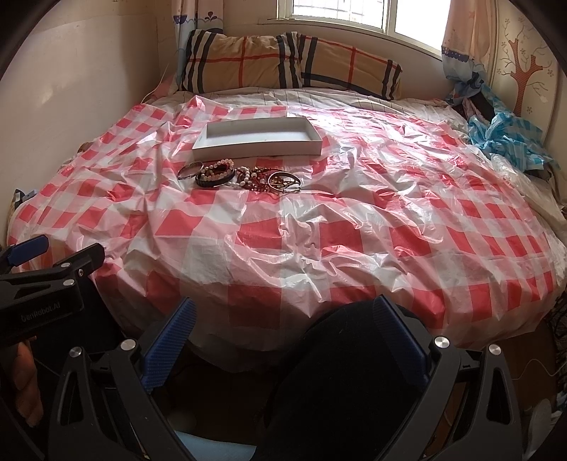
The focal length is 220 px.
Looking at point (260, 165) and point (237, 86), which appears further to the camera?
point (237, 86)

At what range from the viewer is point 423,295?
22.2cm

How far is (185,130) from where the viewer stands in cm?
61.6

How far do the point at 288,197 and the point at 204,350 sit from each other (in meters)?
0.27

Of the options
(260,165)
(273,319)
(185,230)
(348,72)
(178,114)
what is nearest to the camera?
(273,319)

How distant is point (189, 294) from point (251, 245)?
9.5cm

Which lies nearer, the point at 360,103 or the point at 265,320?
the point at 265,320

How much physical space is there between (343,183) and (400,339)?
35.1 centimetres

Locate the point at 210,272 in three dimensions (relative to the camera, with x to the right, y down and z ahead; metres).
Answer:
(-0.081, 0.038, 0.227)

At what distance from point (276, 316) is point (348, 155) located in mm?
367

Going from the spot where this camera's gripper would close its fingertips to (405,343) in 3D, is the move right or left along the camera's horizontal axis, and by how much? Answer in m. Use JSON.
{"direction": "right", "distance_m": 0.050}

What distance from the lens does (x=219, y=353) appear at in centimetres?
25.4

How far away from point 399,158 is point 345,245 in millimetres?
340

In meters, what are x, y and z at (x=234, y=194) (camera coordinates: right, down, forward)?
(-0.086, -0.075, 0.362)

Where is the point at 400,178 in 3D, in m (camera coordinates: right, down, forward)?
(0.240, -0.123, 0.395)

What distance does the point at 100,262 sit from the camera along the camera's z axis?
120 mm

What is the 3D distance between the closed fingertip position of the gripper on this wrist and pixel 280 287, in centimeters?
9.9

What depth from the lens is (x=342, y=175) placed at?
0.40 metres

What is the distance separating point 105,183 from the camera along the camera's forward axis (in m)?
0.37

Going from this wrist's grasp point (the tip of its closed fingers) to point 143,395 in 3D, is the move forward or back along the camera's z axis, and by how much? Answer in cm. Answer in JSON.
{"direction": "back", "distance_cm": 8.7}

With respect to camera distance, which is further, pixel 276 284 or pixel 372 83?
pixel 372 83

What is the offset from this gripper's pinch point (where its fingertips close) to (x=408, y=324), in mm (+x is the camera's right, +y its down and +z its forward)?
(54, 2, -49)

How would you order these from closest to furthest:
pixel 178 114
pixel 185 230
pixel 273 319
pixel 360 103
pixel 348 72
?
pixel 273 319
pixel 185 230
pixel 178 114
pixel 360 103
pixel 348 72

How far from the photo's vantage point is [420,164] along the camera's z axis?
0.45m

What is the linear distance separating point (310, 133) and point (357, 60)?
806 mm

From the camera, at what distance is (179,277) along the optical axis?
223 millimetres

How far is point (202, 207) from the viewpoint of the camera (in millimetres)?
335
